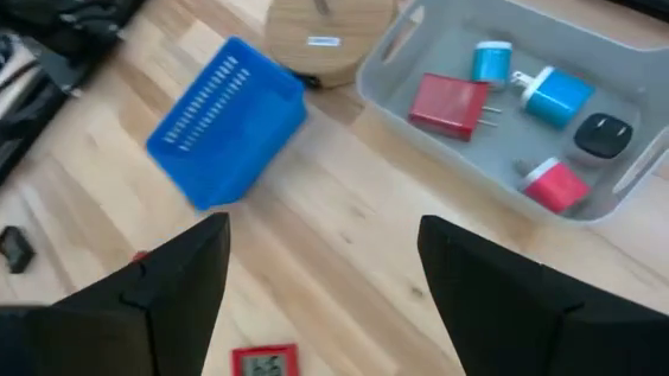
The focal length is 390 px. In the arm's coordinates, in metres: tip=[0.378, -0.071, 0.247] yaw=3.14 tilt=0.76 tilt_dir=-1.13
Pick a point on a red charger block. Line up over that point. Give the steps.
Red charger block: pixel (448, 102)
Spot straight below the gripper: (415, 269)
Error right in the picture ~ 0.044 m
Error up in the picture ~ 0.135 m
Picture right, in the arm's axes = (cos(yaw), sin(yaw)) = (cos(3.14), sin(3.14)) = (-1.000, 0.002)
Picture up, in the arm's axes = (-sin(yaw), cos(yaw)) = (-0.002, -1.000)
Move = error right * picture right + error up * picture up = 0.044 * (-1.000, 0.002) + 0.135 * (-0.002, -1.000) = (-0.044, -0.135) m
Target = tip + move = (0.378, -0.071) + (-0.044, -0.135) = (0.334, -0.206) m
Distance to move = sqrt((-0.044)**2 + (-0.135)**2) = 0.142 m
Lined up before the move (within 0.02 m)? 0.142 >= 0.02, so no
